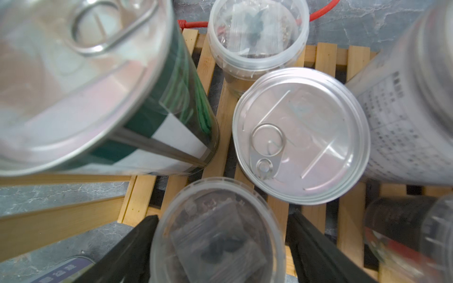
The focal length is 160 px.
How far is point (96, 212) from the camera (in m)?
0.128
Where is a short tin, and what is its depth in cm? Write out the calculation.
Location: (301, 134)
Edge pixels: (287, 68), (315, 204)
Size in pixels = √((315 - 287)² + (204 - 68)²) = 139 px
True size ≈ 7.6 cm
Depth = focal length · true size / size in pixels = 160 · 7.6 / 139 = 8.7 cm
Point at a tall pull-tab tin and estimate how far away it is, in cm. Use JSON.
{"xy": [73, 85], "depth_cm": 4.8}
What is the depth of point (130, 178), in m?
0.160
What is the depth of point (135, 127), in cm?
4.9
